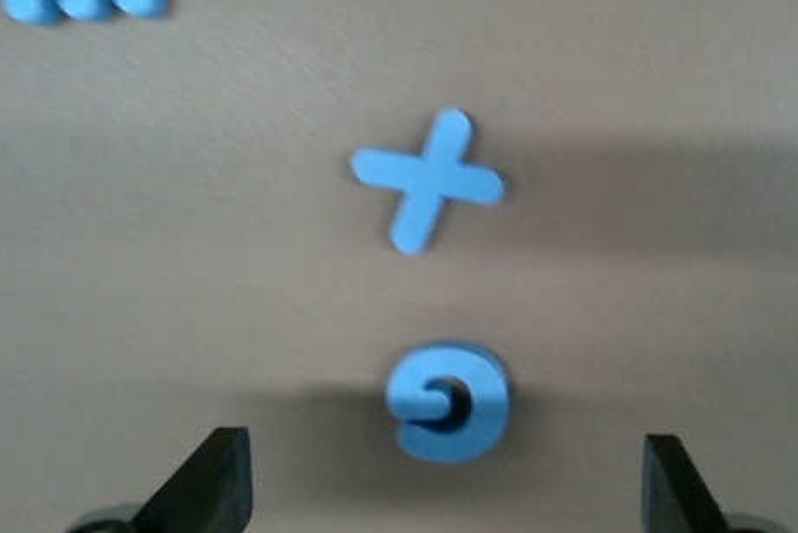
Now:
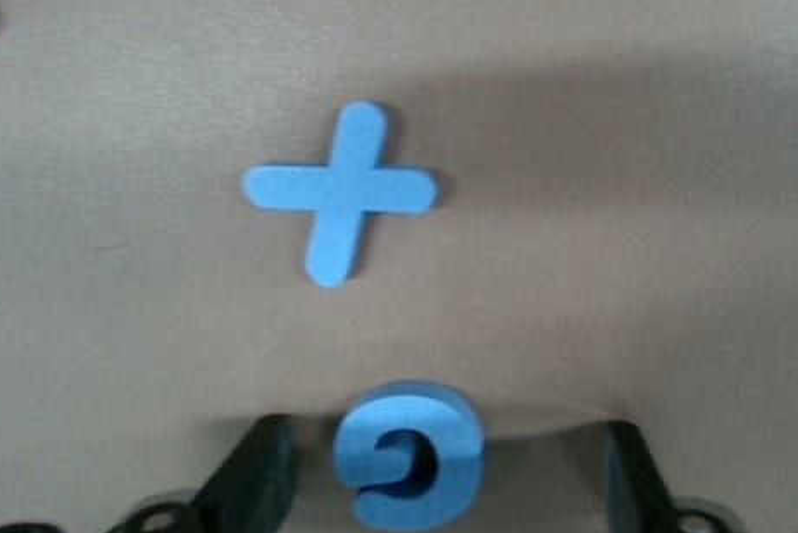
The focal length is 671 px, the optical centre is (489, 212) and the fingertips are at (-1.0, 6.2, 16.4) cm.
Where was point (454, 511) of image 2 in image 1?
[479, 449]
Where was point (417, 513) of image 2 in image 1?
[449, 447]
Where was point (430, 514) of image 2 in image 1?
[459, 449]
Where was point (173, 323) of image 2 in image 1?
[270, 268]
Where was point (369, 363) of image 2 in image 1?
[426, 320]
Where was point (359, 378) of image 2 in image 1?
[416, 332]
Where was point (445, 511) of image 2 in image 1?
[472, 448]
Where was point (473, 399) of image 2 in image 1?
[507, 362]
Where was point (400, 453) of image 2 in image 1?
[443, 396]
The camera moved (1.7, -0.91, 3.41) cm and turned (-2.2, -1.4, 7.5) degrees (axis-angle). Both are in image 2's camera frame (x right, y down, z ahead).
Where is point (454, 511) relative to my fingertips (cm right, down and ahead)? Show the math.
In image 1: (479, 449)
Lens distortion: small
Corrected for the turn = (479, 449) rotated by (2.2, 1.4, -7.5) degrees = (524, 419)
Disparity in y = 419 − 511 = -92 px
Pixels from centre = 419 − 212 = 207 px
Depth = (focal length × move down − pixels from centre × move ahead) / disparity = (671 × (-0.91) − 207 × 3.41) / (-92) = (-610.61 − 705.87) / (-92) = -1316.48 / (-92) = 14.3 cm
Right of the camera = (x − centre x) × depth / focal length = (454 − 489) × 14.3 / 671 = -0.7 cm
Down from the camera = (y − centre y) × depth / focal length = (511 − 212) × 14.3 / 671 = 6.4 cm
Offset = (right, down, depth) − fingertips = (-0.7, 6.4, 14.3) − (-1.0, 6.2, 16.4) = (0.3, 0.2, -2.1) cm
Between the fingers? yes
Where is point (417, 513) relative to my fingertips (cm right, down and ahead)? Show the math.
In image 1: (449, 447)
Lens distortion: small
Corrected for the turn = (449, 447) rotated by (2.2, 1.4, -7.5) degrees = (495, 420)
Disparity in y = 420 − 513 = -93 px
Pixels from centre = 420 − 212 = 208 px
Depth = (focal length × move down − pixels from centre × move ahead) / disparity = (671 × (-0.91) − 208 × 3.41) / (-93) = (-610.61 − 709.28) / (-93) = -1319.89 / (-93) = 14.2 cm
Right of the camera = (x − centre x) × depth / focal length = (417 − 489) × 14.2 / 671 = -1.5 cm
Down from the camera = (y − centre y) × depth / focal length = (513 − 212) × 14.2 / 671 = 6.4 cm
Offset = (right, down, depth) − fingertips = (-1.5, 6.4, 14.2) − (-1.0, 6.2, 16.4) = (-0.5, 0.2, -2.2) cm
Between the fingers? yes
